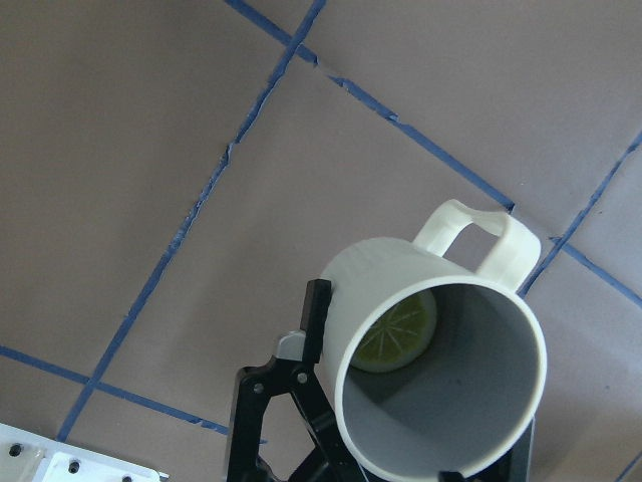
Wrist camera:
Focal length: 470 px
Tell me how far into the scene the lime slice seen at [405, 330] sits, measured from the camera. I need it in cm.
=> Roughly 25.5 centimetres.
